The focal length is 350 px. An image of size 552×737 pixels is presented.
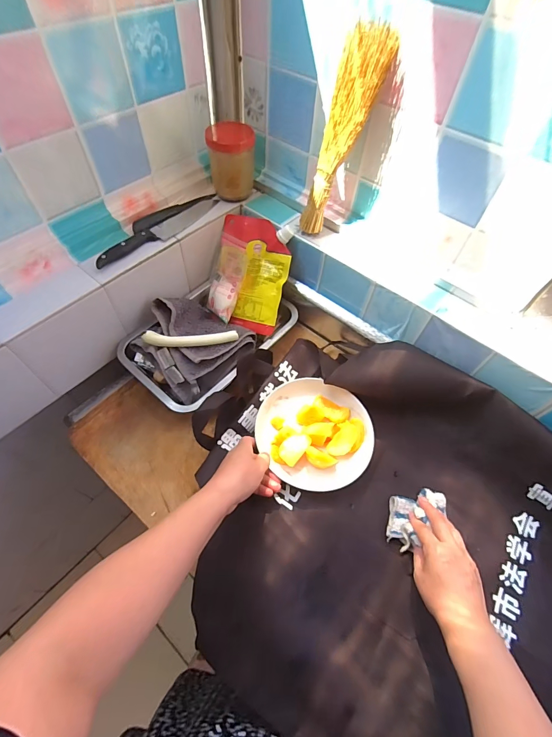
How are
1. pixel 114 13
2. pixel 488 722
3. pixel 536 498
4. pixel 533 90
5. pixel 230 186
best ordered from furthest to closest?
pixel 230 186
pixel 536 498
pixel 114 13
pixel 533 90
pixel 488 722

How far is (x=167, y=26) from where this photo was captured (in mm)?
494

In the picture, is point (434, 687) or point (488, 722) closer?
point (488, 722)

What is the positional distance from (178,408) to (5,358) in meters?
0.240

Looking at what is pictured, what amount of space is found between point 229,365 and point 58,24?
468mm

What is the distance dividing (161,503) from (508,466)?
52.4cm

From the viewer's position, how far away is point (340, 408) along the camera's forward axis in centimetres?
57.1

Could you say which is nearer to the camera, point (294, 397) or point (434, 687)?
point (434, 687)

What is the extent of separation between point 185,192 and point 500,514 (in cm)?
75.3

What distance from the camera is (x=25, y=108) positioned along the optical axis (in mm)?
423

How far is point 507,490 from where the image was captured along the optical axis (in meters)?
0.531

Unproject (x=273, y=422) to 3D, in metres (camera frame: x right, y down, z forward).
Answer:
(-0.005, 0.087, 0.562)

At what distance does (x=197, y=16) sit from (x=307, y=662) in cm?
89.9

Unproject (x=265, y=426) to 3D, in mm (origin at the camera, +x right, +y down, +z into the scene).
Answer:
(-16, 92, 550)

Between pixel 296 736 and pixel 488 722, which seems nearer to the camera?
pixel 488 722

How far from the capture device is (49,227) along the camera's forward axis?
0.518m

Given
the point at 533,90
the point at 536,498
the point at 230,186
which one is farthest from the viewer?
the point at 230,186

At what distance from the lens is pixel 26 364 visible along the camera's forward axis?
1.636ft

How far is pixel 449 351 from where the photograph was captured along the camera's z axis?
546 mm

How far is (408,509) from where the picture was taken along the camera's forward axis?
0.503 m

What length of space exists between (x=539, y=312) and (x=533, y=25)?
0.308 metres

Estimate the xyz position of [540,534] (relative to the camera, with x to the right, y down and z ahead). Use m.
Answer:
(0.384, 0.241, 0.504)

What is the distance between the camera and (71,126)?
1.550 feet
